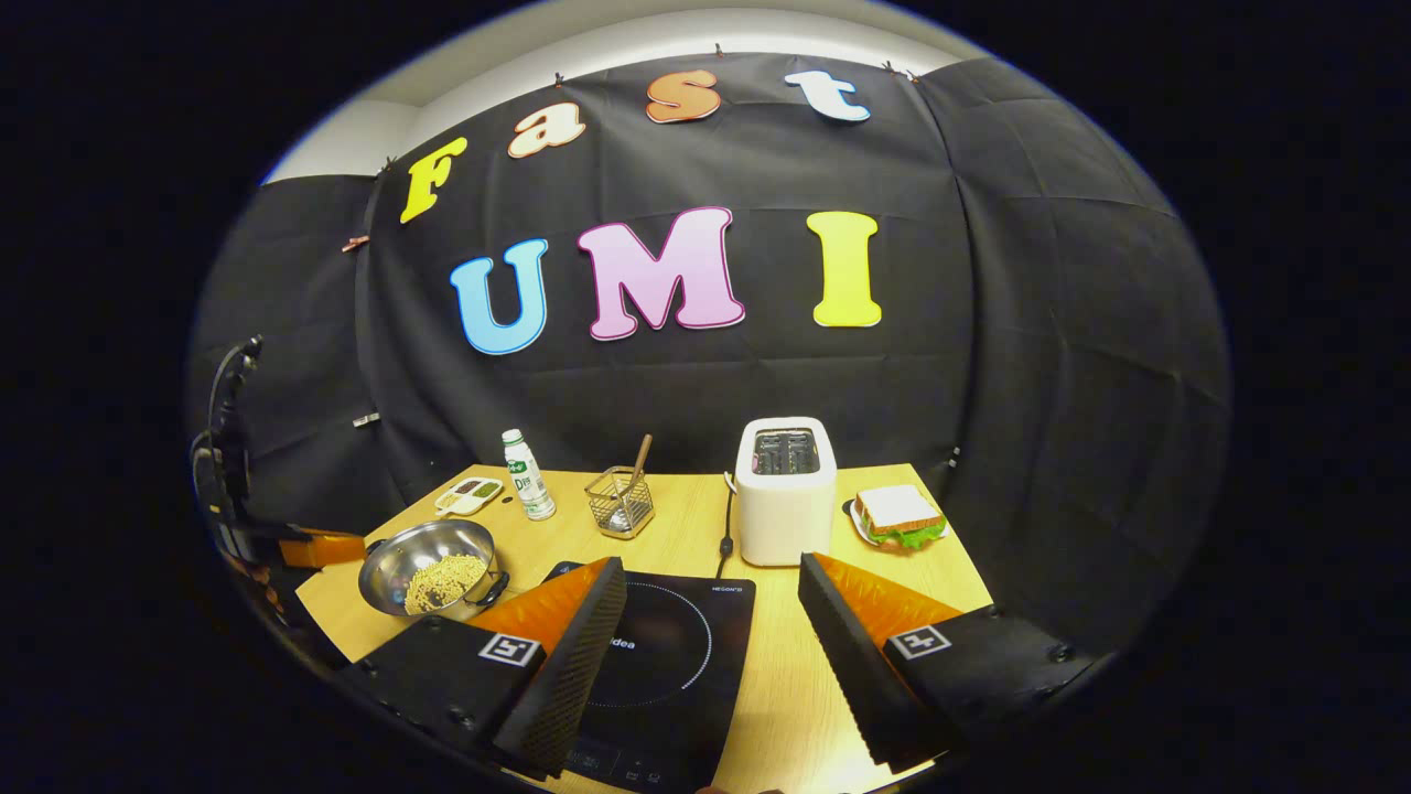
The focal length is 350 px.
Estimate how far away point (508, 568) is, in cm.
45.6
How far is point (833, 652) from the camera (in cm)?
8.3
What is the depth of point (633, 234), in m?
0.70
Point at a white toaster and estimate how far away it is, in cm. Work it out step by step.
Location: (784, 490)
Edge pixels: (735, 492), (835, 492)
Span in pixels = 835 − 735 = 100 px
Actual span ≈ 11.4 cm
Depth = focal length × actual span / span in pixels = 350 × 11.4 / 100 = 39.9 cm
